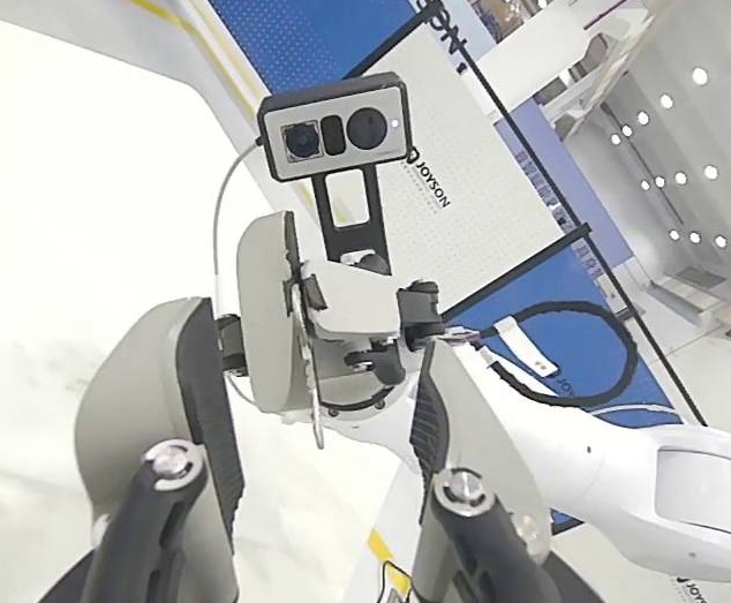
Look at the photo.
camera-to-surface at (439, 149) distance (feet): 11
Distance (the surface at (429, 62), the surface at (190, 156)) (feet): 9
the surface at (554, 247) vs the surface at (190, 156) closest: surface at (190, 156)
depth at the surface at (353, 13) (feet): 11
the surface at (345, 564) distance from the surface at (353, 13) (feet): 11
distance camera to the surface at (429, 62) (feet): 10
the surface at (439, 149)–the surface at (554, 247) distance (feet): 3
measured depth of the surface at (145, 28) (feet): 9
